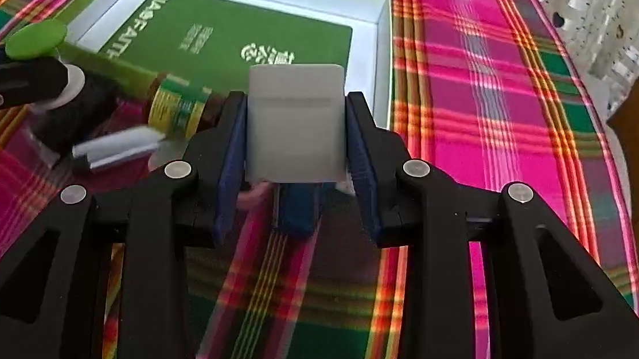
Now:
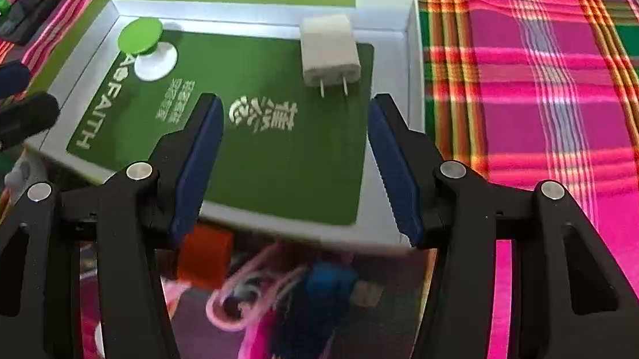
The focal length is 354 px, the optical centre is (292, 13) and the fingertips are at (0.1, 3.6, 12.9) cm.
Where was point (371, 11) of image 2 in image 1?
[354, 2]
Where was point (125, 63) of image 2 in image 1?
[151, 8]
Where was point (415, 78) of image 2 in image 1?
[384, 55]
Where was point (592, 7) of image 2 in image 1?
[522, 36]
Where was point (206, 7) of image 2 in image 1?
out of view
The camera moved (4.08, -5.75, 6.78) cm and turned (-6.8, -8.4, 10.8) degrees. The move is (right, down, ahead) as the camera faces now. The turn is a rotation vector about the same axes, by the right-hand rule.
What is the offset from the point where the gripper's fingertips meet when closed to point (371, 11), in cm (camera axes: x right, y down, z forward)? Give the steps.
Same point in image 1: (354, 2)
Lens distortion: small
With the camera's turn undone = (354, 2) rotated by (6.8, 8.4, -10.8) degrees = (403, -59)
Disparity in y = -59 - 11 = -70 px
Pixels from centre = -59 - 13 = -72 px
Depth = (focal length * move down - pixels from centre * move ahead) / disparity = (354 * (-5.75) - (-72) * 6.78) / (-70) = (-2035.5 - (-488.16)) / (-70) = -1547.34 / (-70) = 22.1 cm
Right of the camera = (x - centre x) * depth / focal length = (371 - 292) * 22.1 / 354 = 4.9 cm
Down from the camera = (y - centre y) * depth / focal length = (11 - 13) * 22.1 / 354 = -0.1 cm
Offset = (right, down, depth) - fingertips = (4.9, -0.1, 22.1) - (0.1, 3.6, 12.9) = (4.8, -3.7, 9.2) cm
Is that point where the fingertips would close? no
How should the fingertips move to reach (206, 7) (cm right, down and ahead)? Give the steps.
Same point in image 1: out of view, so can't triangulate
Depth ≈ 24.9 cm
Right of the camera ≈ -6.2 cm
Down from the camera ≈ -0.4 cm
Offset = (right, down, depth) - fingertips = (-6.2, -0.4, 24.9) - (0.1, 3.6, 12.9) = (-6.3, -4.0, 12.0) cm
Is that point where the fingertips would close? no
